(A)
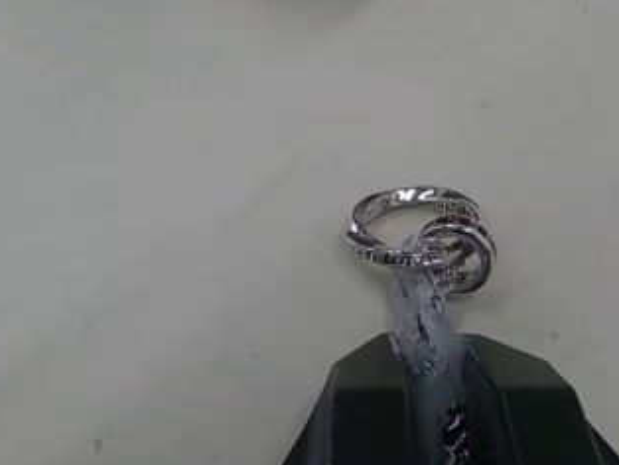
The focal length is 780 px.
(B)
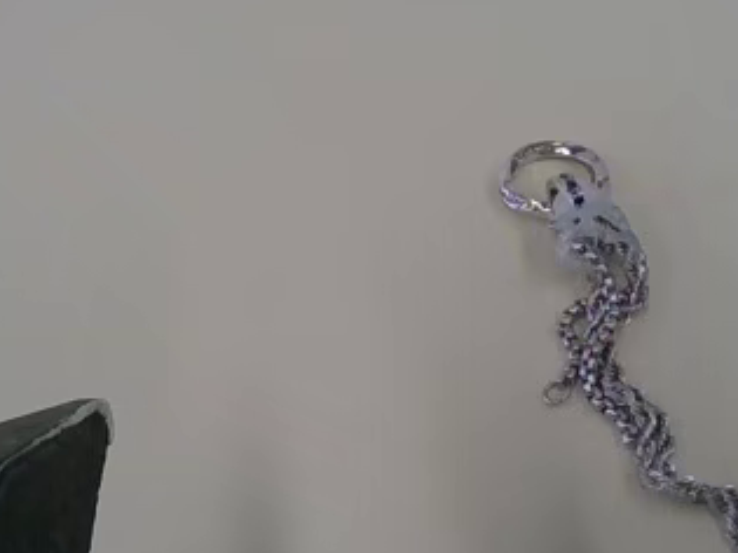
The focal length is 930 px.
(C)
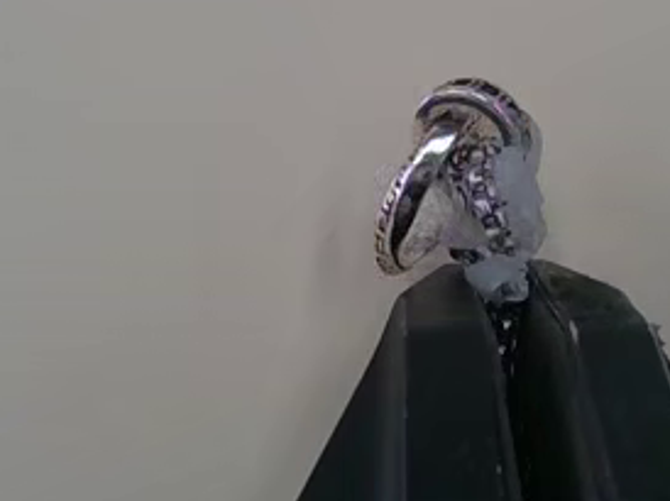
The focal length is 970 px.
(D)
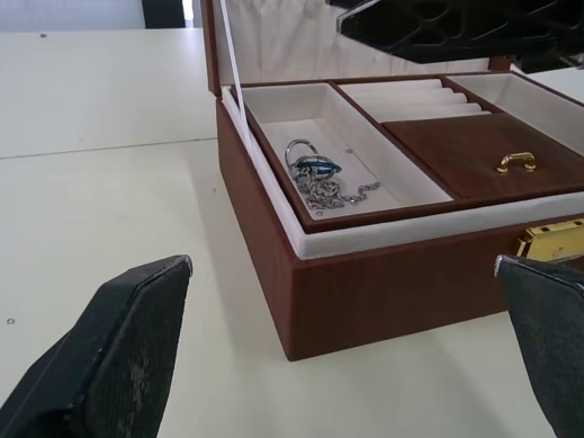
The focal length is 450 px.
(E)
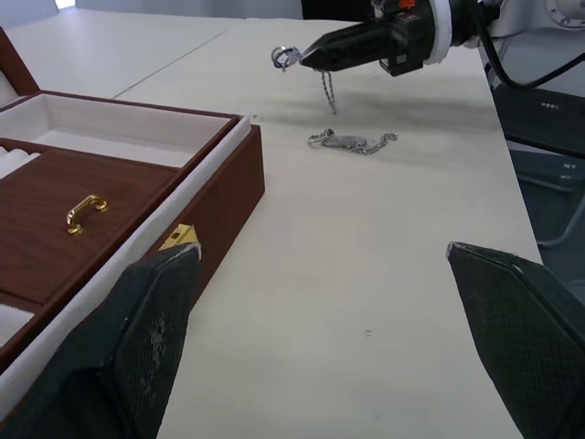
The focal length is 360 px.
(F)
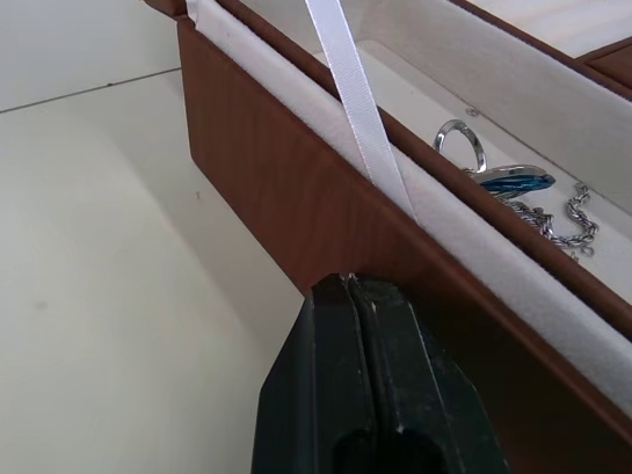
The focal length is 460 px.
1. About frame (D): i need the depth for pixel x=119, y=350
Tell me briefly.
Estimated at 6.4 centimeters.
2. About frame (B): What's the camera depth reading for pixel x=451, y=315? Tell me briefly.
15.9 centimeters, roughly.
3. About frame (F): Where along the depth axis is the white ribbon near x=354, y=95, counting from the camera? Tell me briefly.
About 8.9 centimeters from the camera.
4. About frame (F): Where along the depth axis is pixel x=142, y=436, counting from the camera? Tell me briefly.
Depth: 10.2 centimeters.
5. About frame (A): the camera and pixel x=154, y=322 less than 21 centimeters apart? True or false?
True
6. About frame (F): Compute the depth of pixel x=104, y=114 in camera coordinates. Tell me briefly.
17.8 centimeters from the camera.
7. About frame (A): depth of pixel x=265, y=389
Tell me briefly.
About 9.4 centimeters from the camera.
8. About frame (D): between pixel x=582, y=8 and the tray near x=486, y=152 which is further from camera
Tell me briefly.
That's the tray near x=486, y=152.
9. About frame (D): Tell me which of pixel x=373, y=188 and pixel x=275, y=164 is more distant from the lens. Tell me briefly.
Pixel x=373, y=188, it's more distant.
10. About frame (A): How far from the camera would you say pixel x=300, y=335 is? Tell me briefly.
It's roughly 9.8 centimeters from the lens.
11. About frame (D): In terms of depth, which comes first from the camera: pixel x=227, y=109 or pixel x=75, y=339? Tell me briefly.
Going with pixel x=75, y=339.
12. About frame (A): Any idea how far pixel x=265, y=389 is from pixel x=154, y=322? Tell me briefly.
They're about 1.7 centimeters apart.
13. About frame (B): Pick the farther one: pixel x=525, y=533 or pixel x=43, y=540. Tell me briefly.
Pixel x=525, y=533 sits farther back.
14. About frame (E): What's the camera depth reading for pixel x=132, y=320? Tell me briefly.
6.2 centimeters.
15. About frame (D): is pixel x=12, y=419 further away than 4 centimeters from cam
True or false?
True
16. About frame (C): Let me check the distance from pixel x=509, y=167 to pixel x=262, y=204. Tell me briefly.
My estimate is 3.4 centimeters.
